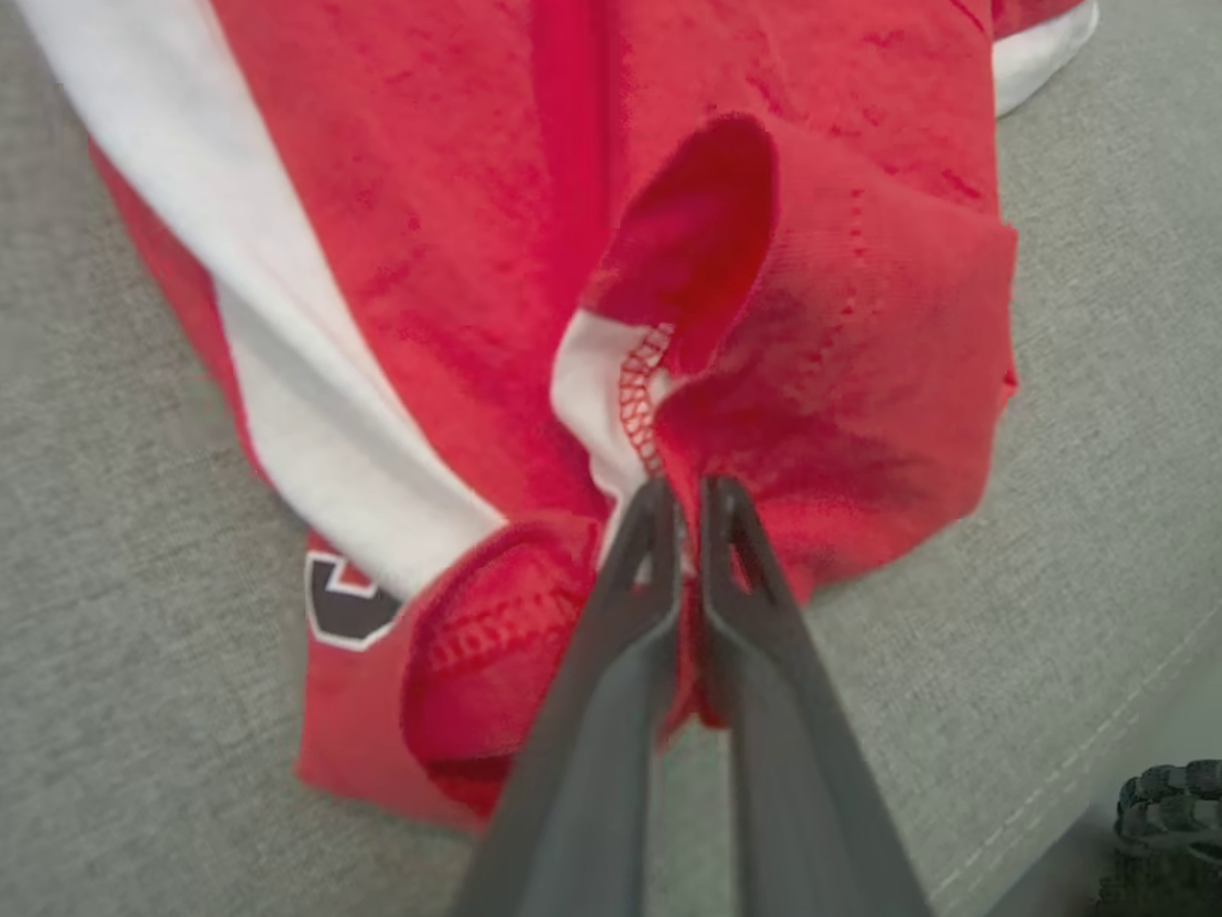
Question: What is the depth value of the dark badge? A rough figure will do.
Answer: 10 cm

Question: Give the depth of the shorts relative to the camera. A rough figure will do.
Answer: 11 cm

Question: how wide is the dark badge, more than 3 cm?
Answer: No

